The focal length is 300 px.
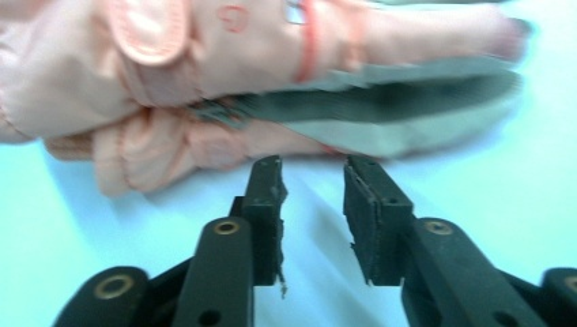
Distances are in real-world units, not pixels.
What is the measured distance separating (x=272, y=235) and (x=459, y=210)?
9.3cm

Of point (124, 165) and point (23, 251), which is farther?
point (23, 251)

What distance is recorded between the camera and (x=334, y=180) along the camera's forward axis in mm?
145

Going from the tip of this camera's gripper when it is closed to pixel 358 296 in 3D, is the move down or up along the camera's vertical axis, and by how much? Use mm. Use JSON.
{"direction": "down", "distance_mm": 48}

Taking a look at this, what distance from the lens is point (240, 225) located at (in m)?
0.069

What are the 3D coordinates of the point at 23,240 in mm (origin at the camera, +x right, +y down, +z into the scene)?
(-130, 38, 144)

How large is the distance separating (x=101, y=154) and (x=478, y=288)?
0.115m

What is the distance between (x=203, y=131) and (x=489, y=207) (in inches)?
5.20

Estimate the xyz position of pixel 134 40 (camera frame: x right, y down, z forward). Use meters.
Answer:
(-0.048, -0.038, 0.091)

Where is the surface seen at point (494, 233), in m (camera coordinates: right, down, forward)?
(0.087, 0.030, 0.124)

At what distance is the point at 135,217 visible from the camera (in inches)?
5.77

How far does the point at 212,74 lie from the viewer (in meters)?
0.112

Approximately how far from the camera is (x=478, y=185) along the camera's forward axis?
13.9 centimetres

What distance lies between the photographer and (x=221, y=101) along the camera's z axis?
0.128 meters

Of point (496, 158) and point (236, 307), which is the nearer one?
point (236, 307)

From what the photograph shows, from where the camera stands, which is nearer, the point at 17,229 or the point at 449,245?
the point at 449,245

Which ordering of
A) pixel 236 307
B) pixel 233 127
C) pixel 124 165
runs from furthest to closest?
pixel 233 127 → pixel 124 165 → pixel 236 307

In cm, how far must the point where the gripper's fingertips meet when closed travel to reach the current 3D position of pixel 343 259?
4.1

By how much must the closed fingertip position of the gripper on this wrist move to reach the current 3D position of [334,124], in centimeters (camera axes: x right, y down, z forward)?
(1.0, -2.2, 0.9)

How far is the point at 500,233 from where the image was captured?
125 millimetres

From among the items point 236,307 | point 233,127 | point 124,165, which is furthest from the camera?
point 233,127

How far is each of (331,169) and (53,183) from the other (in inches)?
5.93

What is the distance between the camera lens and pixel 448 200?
12.7cm

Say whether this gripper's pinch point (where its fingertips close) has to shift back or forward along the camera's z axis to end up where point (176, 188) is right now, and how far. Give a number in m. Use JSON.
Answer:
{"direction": "forward", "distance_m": 0.036}

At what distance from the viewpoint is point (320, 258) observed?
0.423ft

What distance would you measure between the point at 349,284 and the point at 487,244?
0.183ft
